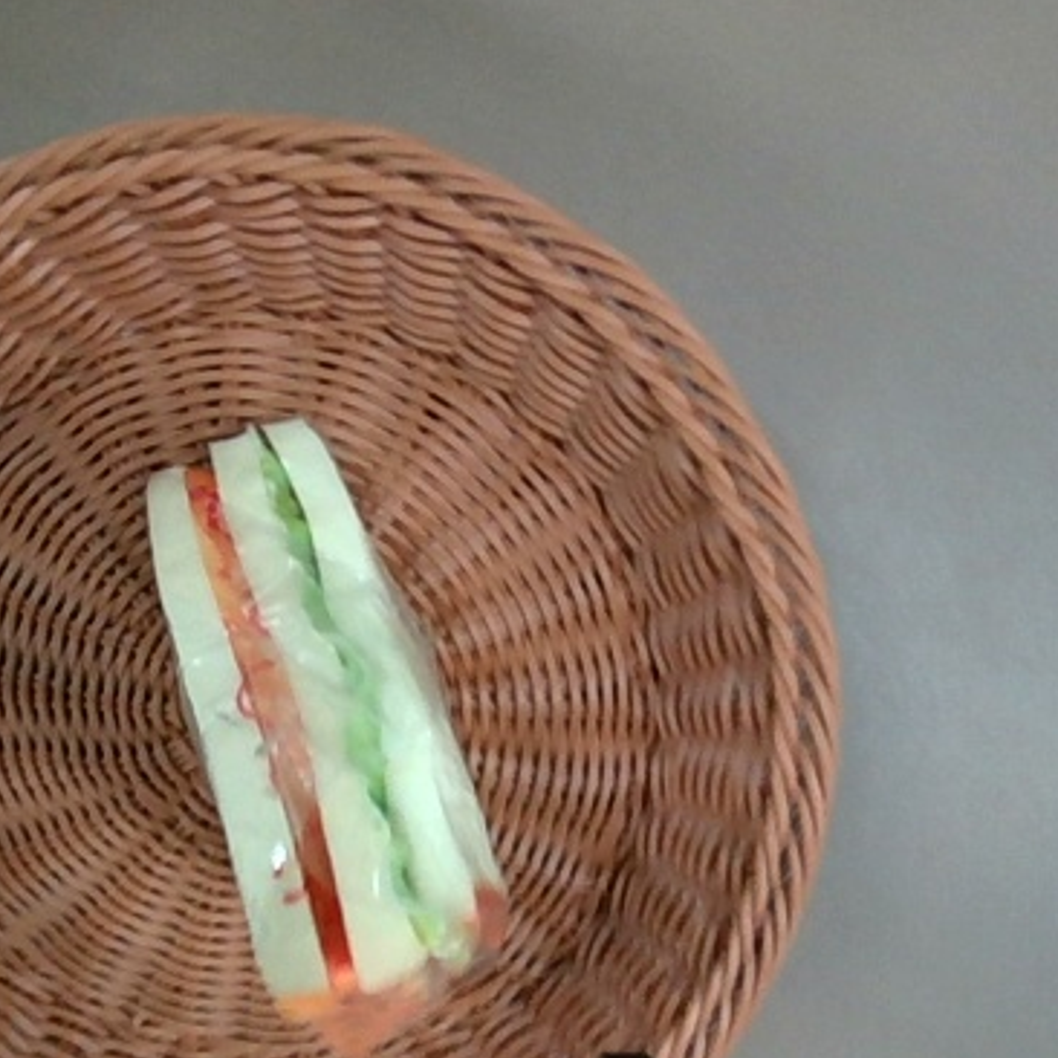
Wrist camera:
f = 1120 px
With pixel columns counted from the left edge, is the centre column minus the sandwich's column negative or positive?
positive
When adding a border on one side to centre the sandwich, which side gets the border, right or left?
left
